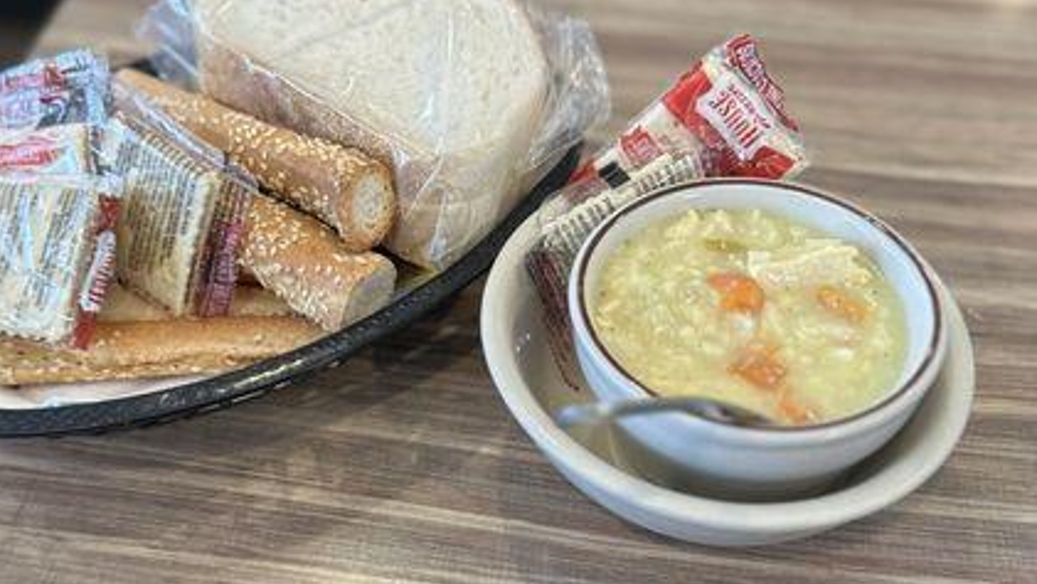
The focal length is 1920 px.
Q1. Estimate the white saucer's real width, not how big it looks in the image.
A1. about 4.8 in

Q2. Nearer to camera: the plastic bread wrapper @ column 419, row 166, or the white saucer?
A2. the white saucer

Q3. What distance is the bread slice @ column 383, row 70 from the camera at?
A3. about 25.4 in

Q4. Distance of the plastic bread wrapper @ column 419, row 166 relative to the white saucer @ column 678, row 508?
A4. about 5.8 in

